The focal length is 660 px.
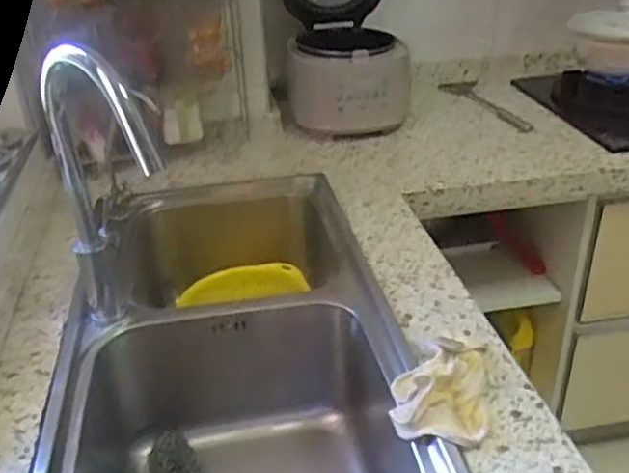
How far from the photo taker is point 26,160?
1.037 meters

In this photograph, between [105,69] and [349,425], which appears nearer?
[105,69]

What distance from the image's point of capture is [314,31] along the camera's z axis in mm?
1404

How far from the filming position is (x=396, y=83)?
4.122 feet

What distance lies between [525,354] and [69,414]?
1076 mm

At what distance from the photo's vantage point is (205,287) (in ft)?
3.517

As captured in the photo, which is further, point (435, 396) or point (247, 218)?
point (247, 218)

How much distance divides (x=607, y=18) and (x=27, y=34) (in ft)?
3.537

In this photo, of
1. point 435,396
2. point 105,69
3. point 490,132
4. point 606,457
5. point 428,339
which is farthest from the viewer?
point 606,457

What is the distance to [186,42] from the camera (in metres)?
1.086

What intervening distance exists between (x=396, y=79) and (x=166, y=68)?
16.81 inches

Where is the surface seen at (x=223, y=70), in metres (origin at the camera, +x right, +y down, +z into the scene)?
(-0.162, -0.294, 1.169)

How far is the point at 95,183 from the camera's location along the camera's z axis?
1.133 metres

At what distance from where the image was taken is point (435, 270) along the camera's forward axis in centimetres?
89.7

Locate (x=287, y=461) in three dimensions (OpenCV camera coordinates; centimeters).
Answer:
(-3.8, 31.4, 92.4)

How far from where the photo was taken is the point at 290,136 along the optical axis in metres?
1.306

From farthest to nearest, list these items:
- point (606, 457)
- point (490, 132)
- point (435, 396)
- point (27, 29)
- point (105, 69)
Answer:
point (606, 457) > point (490, 132) > point (27, 29) > point (435, 396) > point (105, 69)

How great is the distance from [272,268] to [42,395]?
0.461m

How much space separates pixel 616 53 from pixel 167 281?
0.970 metres

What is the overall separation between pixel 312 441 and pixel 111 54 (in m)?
0.706

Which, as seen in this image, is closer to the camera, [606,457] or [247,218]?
[247,218]

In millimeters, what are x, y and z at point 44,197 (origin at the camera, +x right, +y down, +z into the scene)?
(-424, -61, 1032)

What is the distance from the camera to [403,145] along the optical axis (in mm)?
1278
